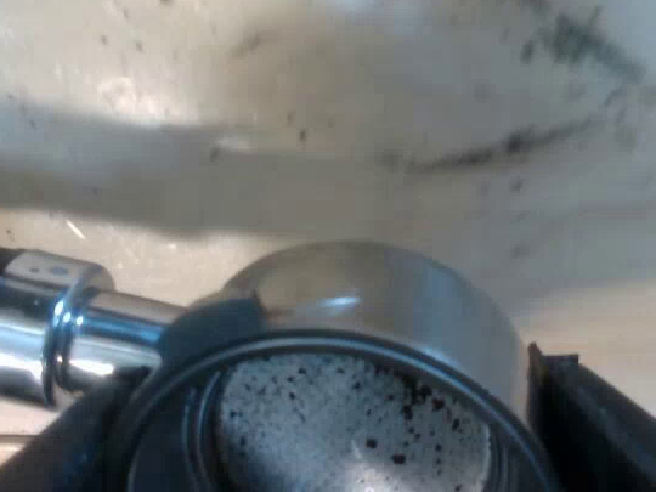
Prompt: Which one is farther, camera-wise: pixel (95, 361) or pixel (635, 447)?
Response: pixel (95, 361)

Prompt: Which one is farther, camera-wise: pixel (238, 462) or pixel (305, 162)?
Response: pixel (305, 162)

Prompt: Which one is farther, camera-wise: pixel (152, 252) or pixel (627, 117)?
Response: pixel (152, 252)

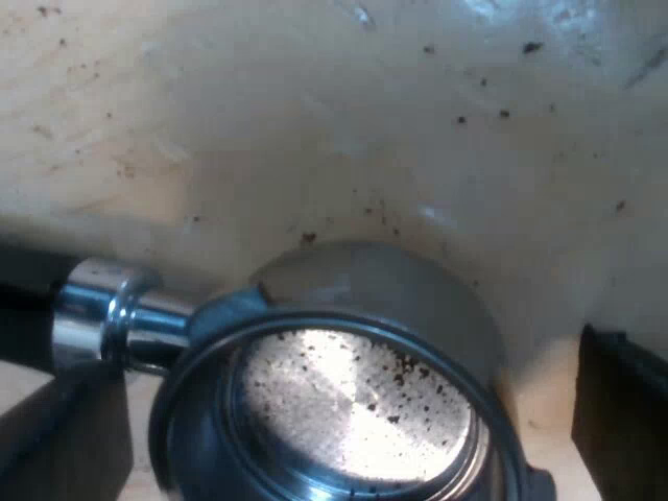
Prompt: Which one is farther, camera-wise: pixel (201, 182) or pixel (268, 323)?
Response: pixel (201, 182)

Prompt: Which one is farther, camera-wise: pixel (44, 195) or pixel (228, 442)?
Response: pixel (44, 195)

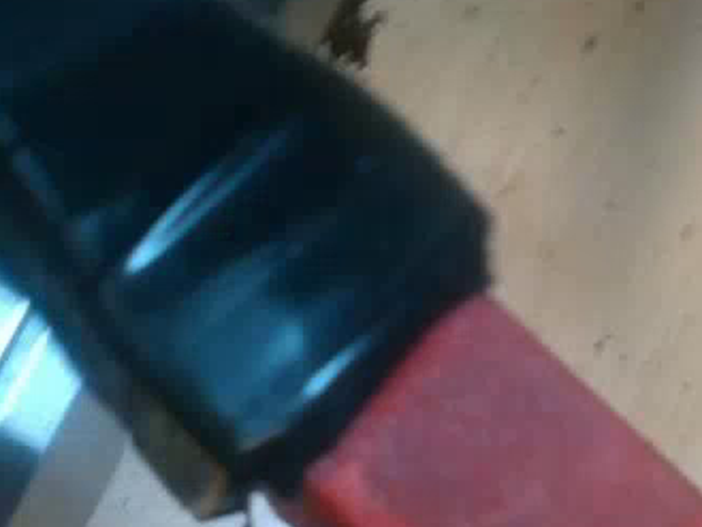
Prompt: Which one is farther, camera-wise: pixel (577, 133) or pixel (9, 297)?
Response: pixel (577, 133)

